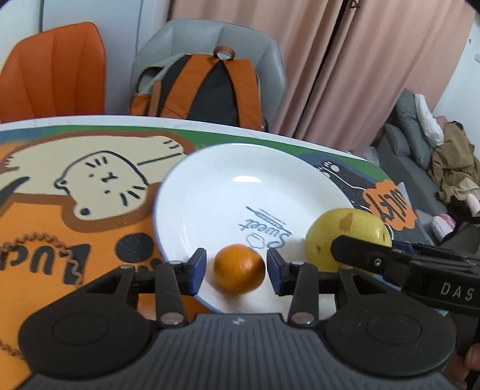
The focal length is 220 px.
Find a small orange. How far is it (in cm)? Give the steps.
Pixel: (239, 268)
Edge pixels: (237, 243), (240, 293)
Span in pixels = √((240 − 237)² + (293 − 243)²) = 50 px
Real span ≈ 3.3 cm
Distance = focal length × real span / span in pixels = 220 × 3.3 / 50 = 14.5 cm
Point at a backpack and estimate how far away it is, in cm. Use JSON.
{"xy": [217, 88], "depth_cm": 53.4}
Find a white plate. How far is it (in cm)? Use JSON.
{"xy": [257, 196], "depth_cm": 25.0}
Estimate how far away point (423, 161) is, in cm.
138.0
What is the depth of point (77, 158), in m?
0.236
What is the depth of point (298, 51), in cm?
113.5
